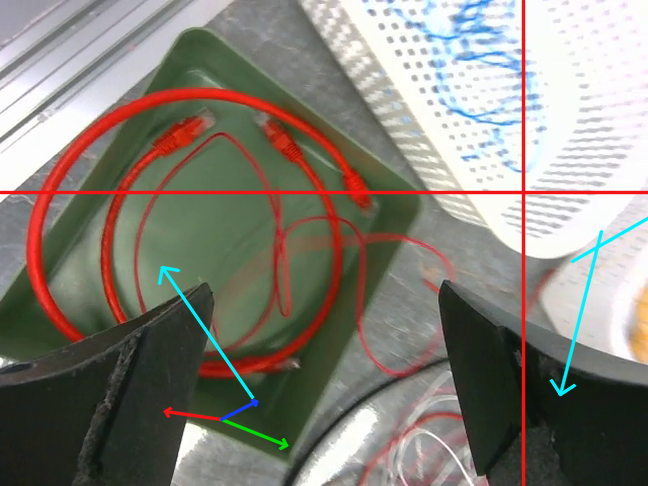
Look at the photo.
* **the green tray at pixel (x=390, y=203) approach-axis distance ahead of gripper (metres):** 0.138
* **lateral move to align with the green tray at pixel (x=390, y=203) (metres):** right: 0.048
